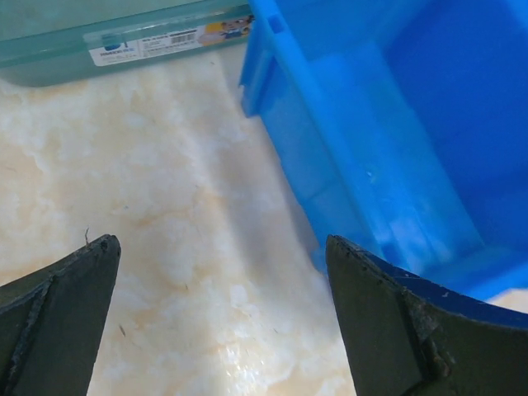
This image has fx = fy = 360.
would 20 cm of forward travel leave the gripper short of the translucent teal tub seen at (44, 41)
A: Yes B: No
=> B
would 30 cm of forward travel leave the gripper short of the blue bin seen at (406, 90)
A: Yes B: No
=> B
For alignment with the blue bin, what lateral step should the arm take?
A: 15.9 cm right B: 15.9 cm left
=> A
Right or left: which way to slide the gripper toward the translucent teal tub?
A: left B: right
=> A
